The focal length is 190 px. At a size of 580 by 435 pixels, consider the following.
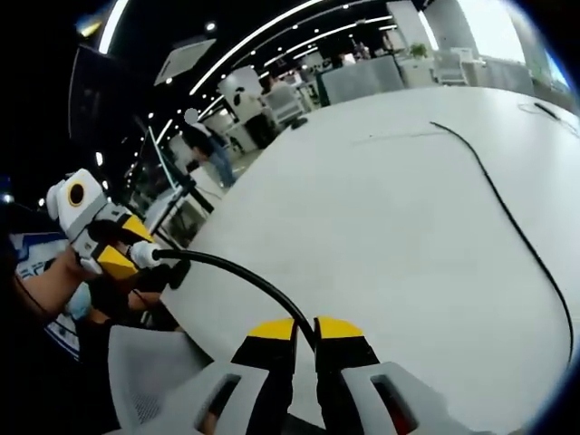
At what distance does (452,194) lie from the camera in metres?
0.227

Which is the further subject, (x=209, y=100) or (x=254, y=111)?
(x=209, y=100)

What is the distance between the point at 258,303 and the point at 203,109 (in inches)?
248.42

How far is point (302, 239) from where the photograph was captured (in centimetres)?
32.8

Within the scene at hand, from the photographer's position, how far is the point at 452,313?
5.39 inches

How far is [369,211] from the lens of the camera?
11.64 inches

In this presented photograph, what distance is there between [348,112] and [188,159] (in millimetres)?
5362

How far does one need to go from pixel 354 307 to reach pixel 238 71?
631.0 cm

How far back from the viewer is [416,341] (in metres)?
0.142

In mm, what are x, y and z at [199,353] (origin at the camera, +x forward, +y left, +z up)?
(265, 186, -242)

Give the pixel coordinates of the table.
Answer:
[390,207]

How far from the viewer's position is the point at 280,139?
2.887 ft

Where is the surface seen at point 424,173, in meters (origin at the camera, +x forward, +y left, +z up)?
(0.285, -0.228, 0.094)

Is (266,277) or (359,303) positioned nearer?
(359,303)

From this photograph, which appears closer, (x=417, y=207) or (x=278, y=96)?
(x=417, y=207)

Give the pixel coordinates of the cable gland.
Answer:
(145,256)

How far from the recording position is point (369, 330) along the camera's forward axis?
0.178 metres

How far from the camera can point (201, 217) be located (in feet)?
6.527

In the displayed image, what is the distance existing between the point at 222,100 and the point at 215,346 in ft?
20.583
